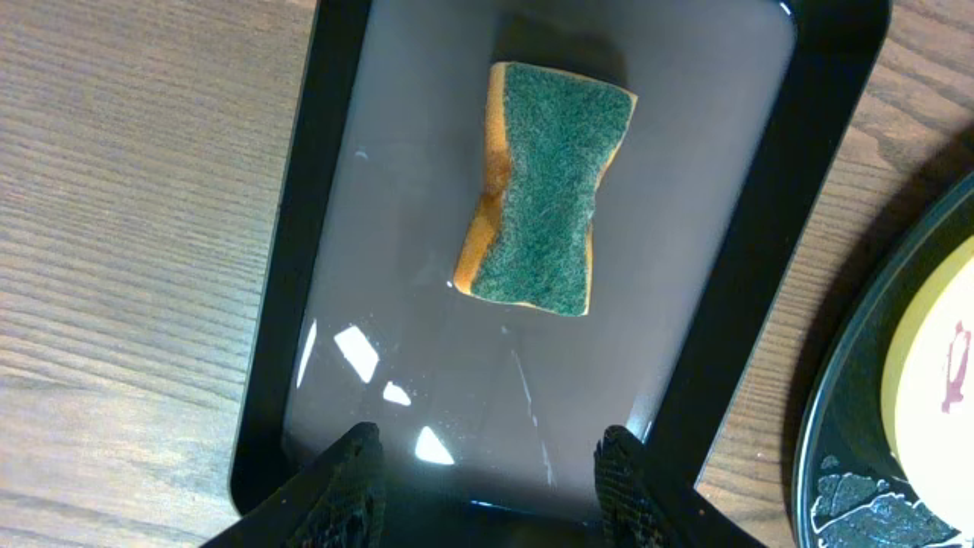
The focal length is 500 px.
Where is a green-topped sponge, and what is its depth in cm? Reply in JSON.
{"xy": [544, 192], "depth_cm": 18.5}
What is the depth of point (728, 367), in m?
0.206
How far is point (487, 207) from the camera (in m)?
0.199
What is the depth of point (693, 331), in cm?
23.0
